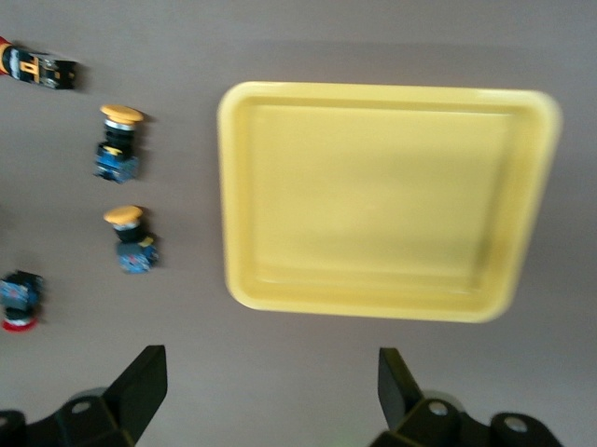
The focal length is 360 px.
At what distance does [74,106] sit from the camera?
15.79 inches

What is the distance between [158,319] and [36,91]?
12.35 inches

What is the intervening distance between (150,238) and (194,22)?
0.249 metres

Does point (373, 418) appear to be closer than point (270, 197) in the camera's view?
No

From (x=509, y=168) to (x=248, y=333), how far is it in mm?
382

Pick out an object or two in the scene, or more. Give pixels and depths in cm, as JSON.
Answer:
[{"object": "yellow tray", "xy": [387, 200], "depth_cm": 41.4}, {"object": "yellow buttons", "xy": [118, 140], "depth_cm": 38.2}]

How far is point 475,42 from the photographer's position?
350 mm

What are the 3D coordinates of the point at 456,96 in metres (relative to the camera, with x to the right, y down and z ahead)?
(0.152, -0.126, 0.351)

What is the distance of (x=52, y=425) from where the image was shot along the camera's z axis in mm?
102

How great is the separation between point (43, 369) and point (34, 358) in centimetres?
2.1

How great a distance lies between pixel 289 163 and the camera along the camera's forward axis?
40.6cm

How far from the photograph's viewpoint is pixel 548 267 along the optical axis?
0.430 m

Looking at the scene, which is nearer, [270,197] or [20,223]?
[270,197]

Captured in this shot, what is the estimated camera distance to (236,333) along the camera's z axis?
49.9cm

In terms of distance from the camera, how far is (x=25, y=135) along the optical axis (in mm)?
417

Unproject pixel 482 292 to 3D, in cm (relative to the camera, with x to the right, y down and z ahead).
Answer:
(22.3, 8.4, 44.1)

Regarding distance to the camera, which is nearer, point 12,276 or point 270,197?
point 270,197

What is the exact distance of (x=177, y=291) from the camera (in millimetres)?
481
